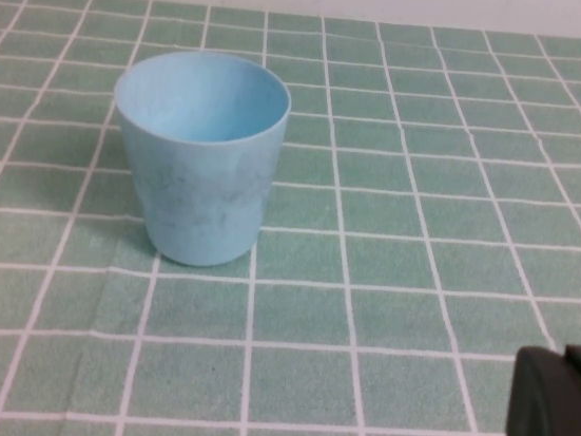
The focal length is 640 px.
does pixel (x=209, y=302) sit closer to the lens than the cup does no
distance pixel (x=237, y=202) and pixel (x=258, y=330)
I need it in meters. 0.063
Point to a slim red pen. not found
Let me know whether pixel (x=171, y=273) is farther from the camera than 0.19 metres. yes
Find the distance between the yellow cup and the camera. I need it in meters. not visible
